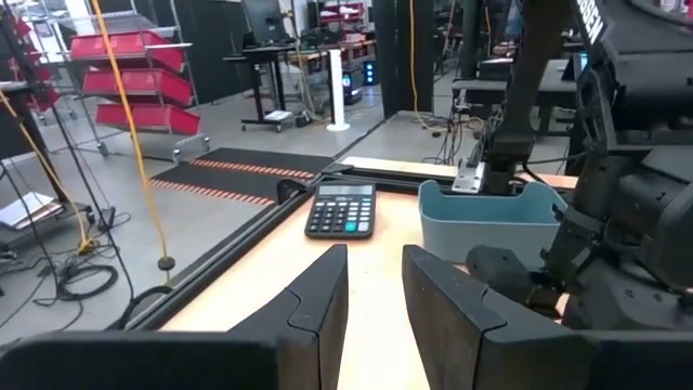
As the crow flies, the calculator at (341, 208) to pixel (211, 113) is 5.5 m.
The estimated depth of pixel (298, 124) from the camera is 4.9 m.
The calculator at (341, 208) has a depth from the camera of 0.6 m.
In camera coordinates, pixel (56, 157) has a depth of 3.5 m.
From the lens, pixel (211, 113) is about 5.5 m away.
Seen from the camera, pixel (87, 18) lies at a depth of 3.7 m.
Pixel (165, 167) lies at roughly 3.7 m from the camera.
